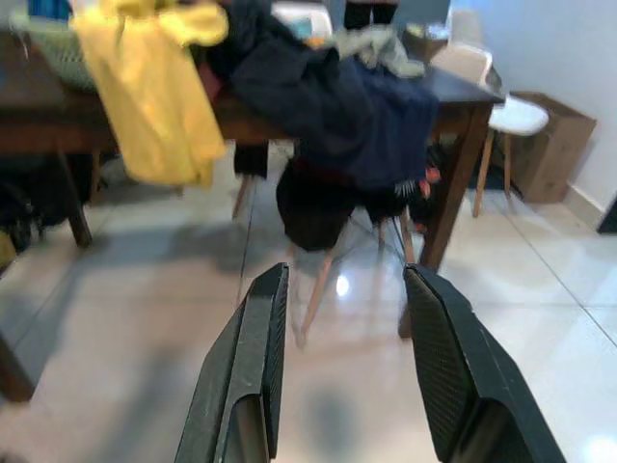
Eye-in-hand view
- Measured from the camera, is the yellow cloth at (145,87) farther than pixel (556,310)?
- nope
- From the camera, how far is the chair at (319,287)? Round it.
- around 97 cm
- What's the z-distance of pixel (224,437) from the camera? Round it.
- around 6 cm
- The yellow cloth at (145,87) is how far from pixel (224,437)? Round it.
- around 49 cm
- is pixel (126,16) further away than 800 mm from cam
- nope
